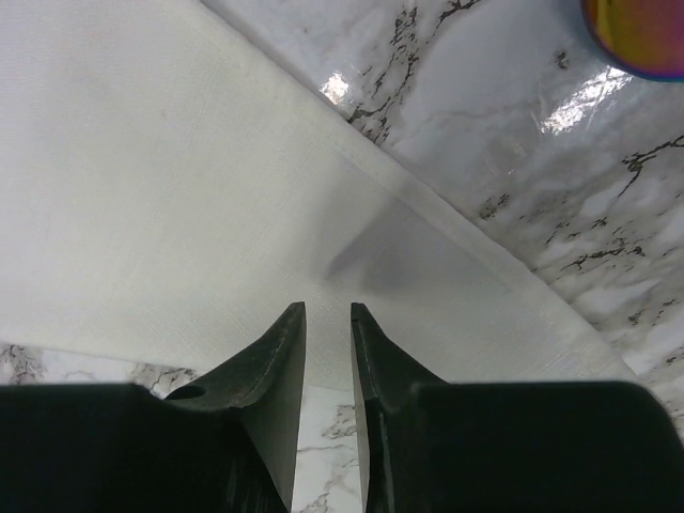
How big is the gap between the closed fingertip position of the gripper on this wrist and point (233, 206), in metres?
0.053

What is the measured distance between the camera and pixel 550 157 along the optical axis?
12.2 centimetres

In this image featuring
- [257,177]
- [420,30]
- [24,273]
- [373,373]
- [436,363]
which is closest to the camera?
[373,373]

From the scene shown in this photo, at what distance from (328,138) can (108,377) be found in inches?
7.64

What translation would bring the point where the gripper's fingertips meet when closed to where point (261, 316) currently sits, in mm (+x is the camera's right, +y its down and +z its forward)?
(-30, 5, 32)

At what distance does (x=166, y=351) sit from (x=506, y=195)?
0.571ft

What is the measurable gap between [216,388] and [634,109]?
0.408 ft

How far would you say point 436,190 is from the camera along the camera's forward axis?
136 millimetres

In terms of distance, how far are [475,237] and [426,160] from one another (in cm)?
3.1

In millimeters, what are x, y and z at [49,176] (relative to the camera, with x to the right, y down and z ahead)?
(-122, -34, 171)

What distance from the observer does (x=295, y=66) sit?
0.418 ft

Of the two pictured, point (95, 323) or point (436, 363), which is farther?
point (95, 323)

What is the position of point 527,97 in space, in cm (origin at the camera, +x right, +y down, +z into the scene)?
(5.1, -4.5, 11.6)

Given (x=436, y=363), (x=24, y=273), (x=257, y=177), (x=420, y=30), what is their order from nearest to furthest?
(x=420, y=30) < (x=257, y=177) < (x=436, y=363) < (x=24, y=273)

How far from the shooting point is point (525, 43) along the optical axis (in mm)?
110

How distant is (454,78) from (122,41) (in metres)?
0.107

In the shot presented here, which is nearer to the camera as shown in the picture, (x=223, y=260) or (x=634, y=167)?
(x=634, y=167)

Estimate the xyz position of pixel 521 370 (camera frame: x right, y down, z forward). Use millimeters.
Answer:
(68, 43, 162)

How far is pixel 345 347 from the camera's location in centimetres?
17.9

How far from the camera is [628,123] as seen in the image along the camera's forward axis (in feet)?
0.371

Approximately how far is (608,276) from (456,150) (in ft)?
0.214

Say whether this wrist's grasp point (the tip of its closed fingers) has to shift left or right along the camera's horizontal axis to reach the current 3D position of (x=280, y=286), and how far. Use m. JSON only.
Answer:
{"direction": "left", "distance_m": 0.020}

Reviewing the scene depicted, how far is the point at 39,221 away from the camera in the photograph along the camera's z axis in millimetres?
186

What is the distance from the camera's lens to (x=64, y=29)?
138 mm

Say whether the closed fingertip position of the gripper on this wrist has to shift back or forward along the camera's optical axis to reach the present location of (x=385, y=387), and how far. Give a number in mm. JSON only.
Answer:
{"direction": "back", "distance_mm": 73}

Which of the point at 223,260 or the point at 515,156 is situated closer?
the point at 515,156

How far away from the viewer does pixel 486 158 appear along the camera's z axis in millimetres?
127
